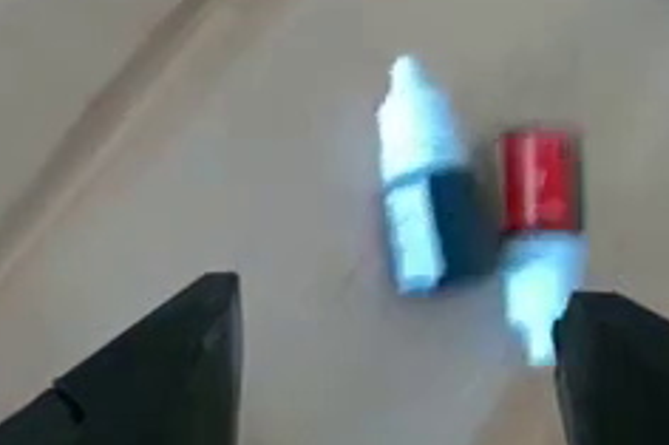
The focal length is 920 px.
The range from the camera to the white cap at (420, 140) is 200 millimetres.
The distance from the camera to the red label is 204 millimetres.
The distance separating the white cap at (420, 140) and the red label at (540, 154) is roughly 28 millimetres.
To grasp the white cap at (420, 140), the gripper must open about 16 millimetres.
